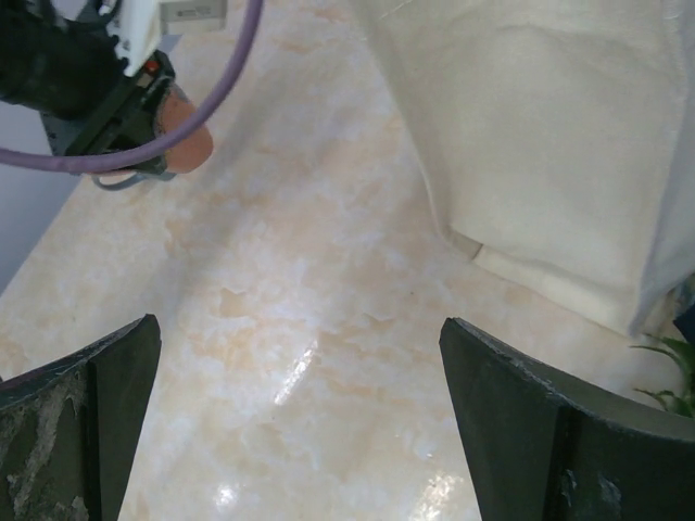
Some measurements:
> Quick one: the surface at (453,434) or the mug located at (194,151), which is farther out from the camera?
The mug located at (194,151).
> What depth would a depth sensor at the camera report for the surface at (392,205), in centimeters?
42.0 cm.
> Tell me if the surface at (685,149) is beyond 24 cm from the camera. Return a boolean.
False
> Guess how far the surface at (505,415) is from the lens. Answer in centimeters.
10.4 cm.
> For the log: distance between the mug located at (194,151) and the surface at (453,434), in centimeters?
31.0 cm.
